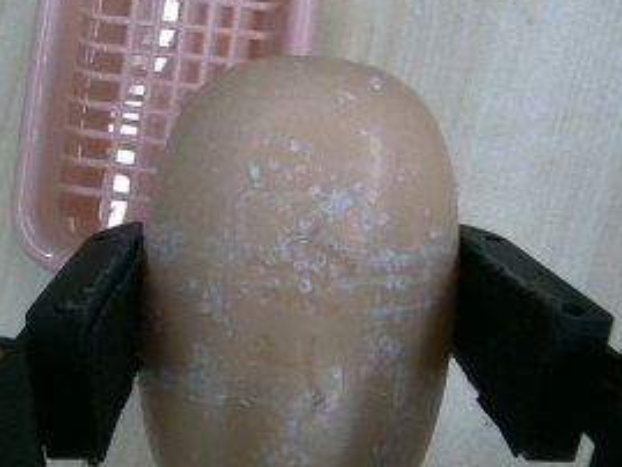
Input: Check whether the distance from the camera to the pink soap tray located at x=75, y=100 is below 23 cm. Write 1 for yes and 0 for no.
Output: 1
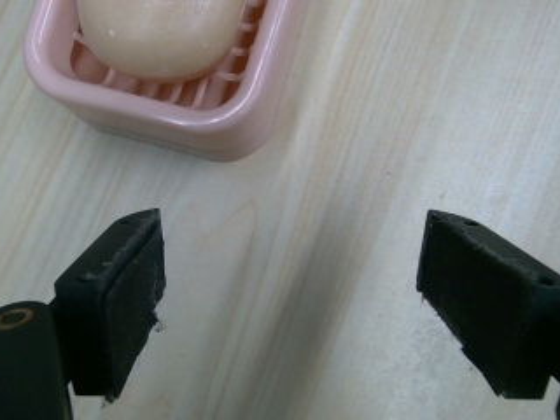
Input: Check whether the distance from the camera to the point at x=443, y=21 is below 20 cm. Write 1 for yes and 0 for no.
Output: 1
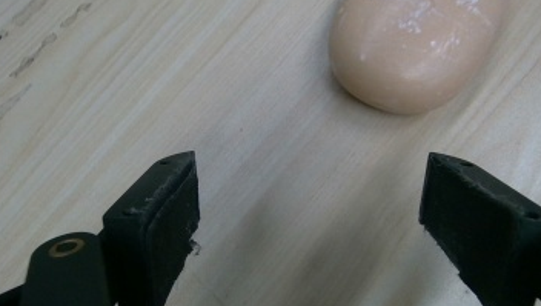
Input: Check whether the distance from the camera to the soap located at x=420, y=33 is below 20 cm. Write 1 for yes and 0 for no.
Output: 1
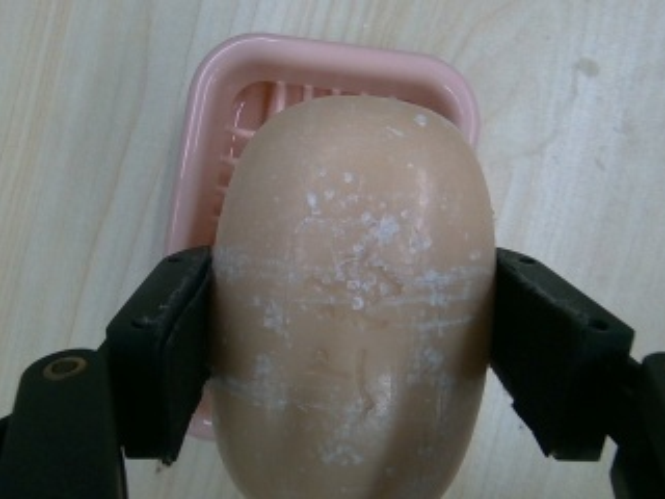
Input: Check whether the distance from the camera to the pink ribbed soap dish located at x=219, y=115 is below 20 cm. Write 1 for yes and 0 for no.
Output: 1
